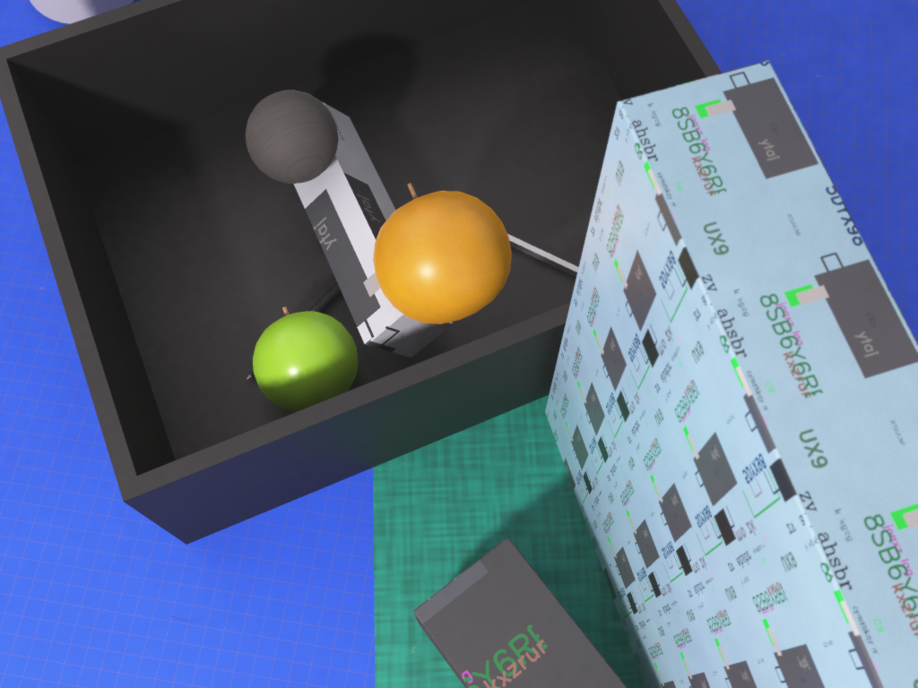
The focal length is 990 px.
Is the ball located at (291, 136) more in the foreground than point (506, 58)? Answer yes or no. yes
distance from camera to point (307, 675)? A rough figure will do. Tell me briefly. Estimated at 58 cm.
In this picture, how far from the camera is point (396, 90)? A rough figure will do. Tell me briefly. The depth is 73 cm.
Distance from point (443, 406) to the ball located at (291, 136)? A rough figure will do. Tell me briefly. The distance is about 18 cm.
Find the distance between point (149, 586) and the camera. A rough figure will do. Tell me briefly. Point (149, 586) sits about 60 cm away.
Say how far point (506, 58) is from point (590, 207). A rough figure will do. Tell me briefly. ~14 cm
